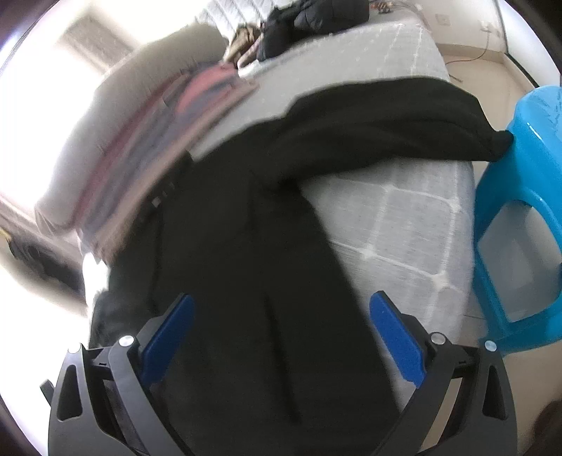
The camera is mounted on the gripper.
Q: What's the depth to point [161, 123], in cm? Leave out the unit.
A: 55.2
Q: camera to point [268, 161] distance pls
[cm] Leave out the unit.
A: 26.9
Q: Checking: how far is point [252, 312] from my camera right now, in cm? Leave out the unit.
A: 20.3
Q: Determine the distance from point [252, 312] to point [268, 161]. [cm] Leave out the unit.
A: 18.3
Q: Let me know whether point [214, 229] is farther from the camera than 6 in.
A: yes
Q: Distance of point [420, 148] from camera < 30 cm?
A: yes
